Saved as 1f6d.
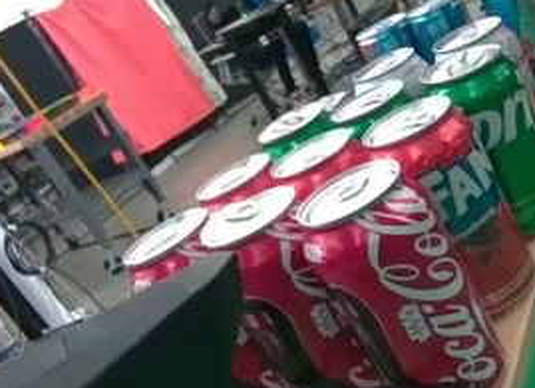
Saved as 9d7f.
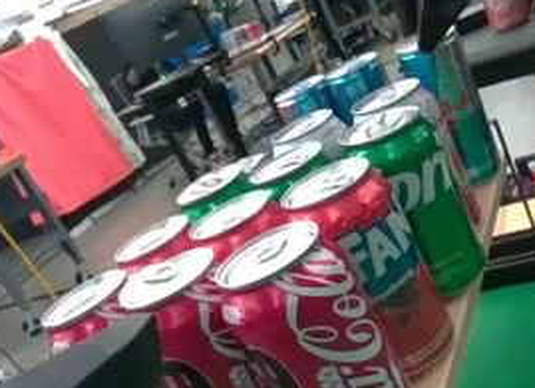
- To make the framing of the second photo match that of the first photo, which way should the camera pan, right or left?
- Left.
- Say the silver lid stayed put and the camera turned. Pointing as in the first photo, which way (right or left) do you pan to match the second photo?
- Right.
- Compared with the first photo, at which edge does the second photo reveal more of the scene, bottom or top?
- Top.
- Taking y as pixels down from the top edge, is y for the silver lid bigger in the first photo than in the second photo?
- No.
